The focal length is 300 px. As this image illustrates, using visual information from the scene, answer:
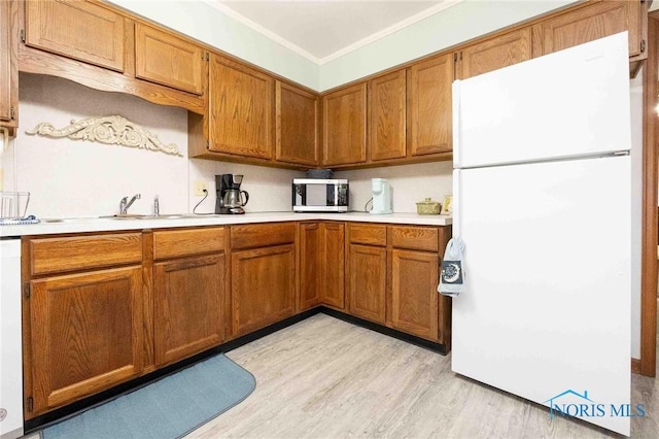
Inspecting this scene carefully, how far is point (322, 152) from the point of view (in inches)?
122

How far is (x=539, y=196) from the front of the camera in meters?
1.44

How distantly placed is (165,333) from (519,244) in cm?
198

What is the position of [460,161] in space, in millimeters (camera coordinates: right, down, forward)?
(739, -327, 1688)

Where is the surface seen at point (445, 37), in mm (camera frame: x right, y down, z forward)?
(868, -1363, 2248)

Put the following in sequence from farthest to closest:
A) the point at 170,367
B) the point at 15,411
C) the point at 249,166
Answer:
1. the point at 249,166
2. the point at 170,367
3. the point at 15,411

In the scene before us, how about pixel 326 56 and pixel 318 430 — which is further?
pixel 326 56

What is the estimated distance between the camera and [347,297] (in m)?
2.54

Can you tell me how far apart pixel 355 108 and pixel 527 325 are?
2.19 meters

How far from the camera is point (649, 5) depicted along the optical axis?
1.60 metres

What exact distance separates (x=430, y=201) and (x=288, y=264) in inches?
50.1

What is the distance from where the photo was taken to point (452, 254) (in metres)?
1.68

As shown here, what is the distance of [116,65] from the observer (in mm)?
1772

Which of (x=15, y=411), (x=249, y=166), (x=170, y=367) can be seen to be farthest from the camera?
(x=249, y=166)

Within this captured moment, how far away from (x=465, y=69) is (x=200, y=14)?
1940mm

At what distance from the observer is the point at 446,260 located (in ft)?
5.58

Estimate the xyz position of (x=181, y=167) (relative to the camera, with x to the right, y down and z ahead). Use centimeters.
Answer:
(-116, -41, 236)

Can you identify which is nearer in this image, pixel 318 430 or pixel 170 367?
pixel 318 430

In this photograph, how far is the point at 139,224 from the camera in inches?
63.1

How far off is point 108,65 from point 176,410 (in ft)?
6.33

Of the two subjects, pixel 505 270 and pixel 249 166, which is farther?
pixel 249 166

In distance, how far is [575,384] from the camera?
137 cm

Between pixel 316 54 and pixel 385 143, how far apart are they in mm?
1228
